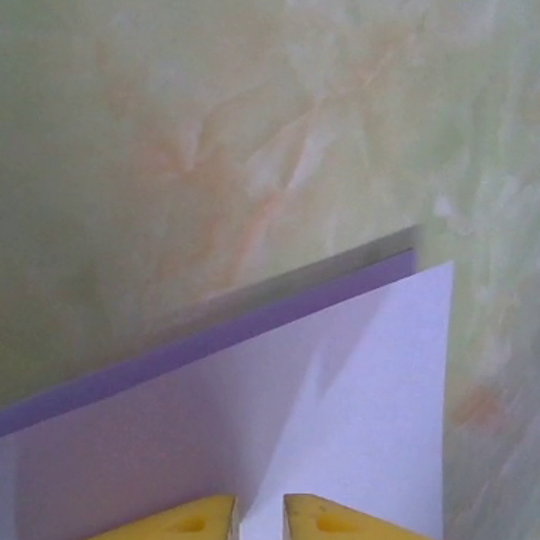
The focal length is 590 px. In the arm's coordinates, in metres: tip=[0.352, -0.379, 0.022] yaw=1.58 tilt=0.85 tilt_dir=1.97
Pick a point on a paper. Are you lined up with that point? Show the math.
Paper: pixel (311, 395)
Where the gripper would land if lowered vertically: (237, 473)
Gap right in the image: about 0.019 m
Gap up in the image: about 0.009 m
Image right, in the arm's axes = (cos(yaw), sin(yaw)) = (cos(1.58), sin(1.58)) = (-0.009, 1.000)
Image up, in the arm's axes = (-sin(yaw), cos(yaw)) = (-1.000, -0.009)
Move = gap right * image right + gap up * image up = 0.019 * (-0.009, 1.000) + 0.009 * (-1.000, -0.009) = (-0.009, 0.019) m
New position = tip + move = (0.352, -0.379) + (-0.009, 0.019) = (0.343, -0.360) m
Length of the move = sqrt((-0.009)^2 + 0.019^2) = 0.021 m
Lined up (within 0.02 m)? 0.021 >= 0.02, so no
